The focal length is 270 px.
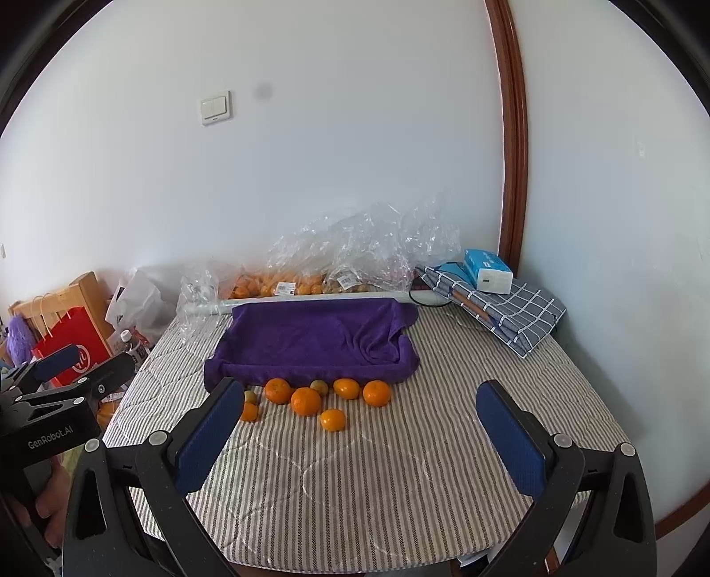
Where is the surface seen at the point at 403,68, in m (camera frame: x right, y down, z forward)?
(0.110, -0.593, 0.501)

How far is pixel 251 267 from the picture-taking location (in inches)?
28.74

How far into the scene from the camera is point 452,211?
0.697 meters

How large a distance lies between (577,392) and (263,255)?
31.35 inches

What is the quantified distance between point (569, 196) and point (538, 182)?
12.9 centimetres

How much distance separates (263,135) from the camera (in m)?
0.568

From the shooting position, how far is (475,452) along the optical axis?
0.298m

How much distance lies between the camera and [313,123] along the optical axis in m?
0.567

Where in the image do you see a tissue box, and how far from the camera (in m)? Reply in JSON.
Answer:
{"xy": [488, 271], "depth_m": 0.557}

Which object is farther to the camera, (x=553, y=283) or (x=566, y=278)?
(x=553, y=283)

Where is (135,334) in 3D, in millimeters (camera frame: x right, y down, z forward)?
(-648, 96, 588)

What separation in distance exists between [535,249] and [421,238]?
364 mm

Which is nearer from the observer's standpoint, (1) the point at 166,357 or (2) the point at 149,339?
(1) the point at 166,357

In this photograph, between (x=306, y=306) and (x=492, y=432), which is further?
(x=306, y=306)

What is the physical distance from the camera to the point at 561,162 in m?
0.449

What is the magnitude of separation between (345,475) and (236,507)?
0.148m

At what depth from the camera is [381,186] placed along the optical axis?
0.657 meters

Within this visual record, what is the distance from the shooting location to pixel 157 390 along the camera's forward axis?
40.2cm
